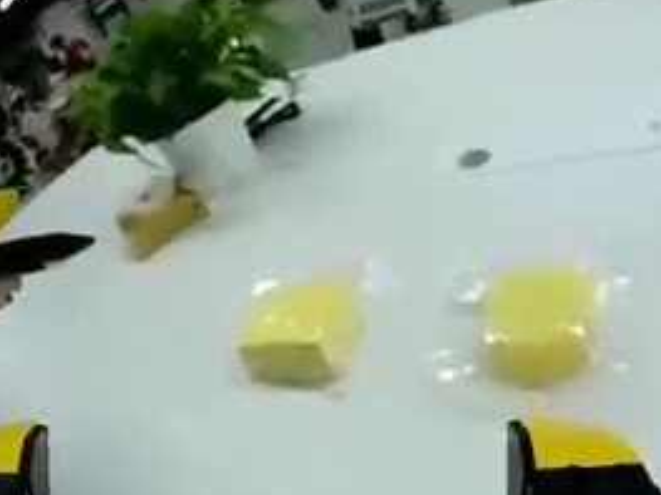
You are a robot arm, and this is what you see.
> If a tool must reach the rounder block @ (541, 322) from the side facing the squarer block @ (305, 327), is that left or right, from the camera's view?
Left
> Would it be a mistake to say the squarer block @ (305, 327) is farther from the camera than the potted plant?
Yes
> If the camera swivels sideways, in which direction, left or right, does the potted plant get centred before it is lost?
Left
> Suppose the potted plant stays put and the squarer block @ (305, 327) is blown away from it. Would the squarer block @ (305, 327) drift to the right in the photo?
Yes
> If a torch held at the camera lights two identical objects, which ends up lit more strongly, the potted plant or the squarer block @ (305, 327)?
The squarer block
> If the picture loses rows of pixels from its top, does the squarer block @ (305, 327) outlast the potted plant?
Yes
